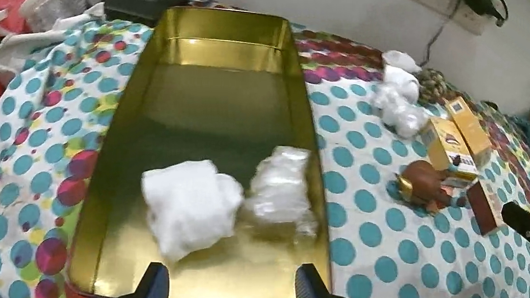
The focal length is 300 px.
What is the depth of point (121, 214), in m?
0.220
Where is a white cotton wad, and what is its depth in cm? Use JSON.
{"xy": [191, 201], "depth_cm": 17.9}
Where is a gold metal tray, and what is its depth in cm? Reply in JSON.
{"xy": [215, 88], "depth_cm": 30.7}
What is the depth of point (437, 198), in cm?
23.5
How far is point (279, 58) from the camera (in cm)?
34.9
